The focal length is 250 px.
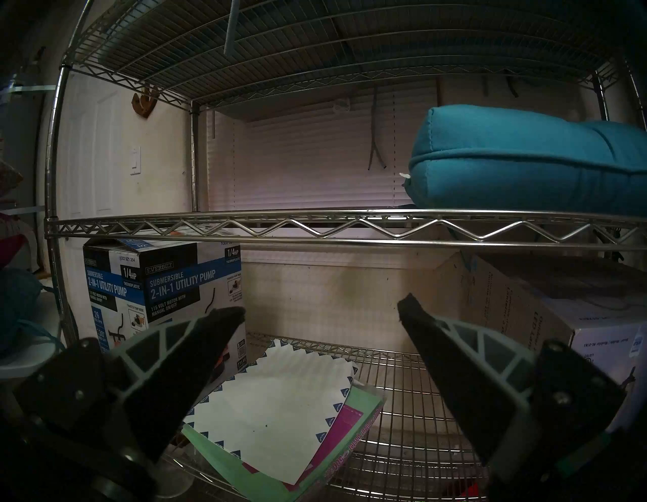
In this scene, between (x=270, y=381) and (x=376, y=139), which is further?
(x=376, y=139)

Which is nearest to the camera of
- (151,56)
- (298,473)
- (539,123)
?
(539,123)

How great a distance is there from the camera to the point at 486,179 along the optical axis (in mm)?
166

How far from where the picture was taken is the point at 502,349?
0.07 m

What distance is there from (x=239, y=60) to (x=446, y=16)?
44.1cm

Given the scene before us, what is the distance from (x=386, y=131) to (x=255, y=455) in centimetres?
81.4

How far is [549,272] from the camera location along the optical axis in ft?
1.20

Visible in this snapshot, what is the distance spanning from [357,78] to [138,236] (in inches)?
24.56

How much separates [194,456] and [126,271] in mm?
320

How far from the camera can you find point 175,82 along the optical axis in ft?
1.88

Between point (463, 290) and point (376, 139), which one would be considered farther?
point (376, 139)

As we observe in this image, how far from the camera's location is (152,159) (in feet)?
2.99

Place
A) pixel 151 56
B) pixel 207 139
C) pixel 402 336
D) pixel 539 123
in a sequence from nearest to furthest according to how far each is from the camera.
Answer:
pixel 539 123 < pixel 151 56 < pixel 402 336 < pixel 207 139

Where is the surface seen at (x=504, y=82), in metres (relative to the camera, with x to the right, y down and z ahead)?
(0.490, -0.433, 0.543)

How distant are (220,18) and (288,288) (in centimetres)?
71.5

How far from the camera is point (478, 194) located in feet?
0.57

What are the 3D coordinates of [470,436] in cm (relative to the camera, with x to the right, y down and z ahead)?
(4.7, 5.9, 6.4)

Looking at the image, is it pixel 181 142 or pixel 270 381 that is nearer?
pixel 270 381

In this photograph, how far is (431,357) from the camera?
8.5 cm

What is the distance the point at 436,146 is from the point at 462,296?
0.59 m

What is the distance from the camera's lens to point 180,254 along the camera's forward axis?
0.40m

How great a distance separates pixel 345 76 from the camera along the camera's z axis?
60.0 cm

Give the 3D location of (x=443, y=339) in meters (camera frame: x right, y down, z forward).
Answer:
(0.041, 0.031, 0.078)
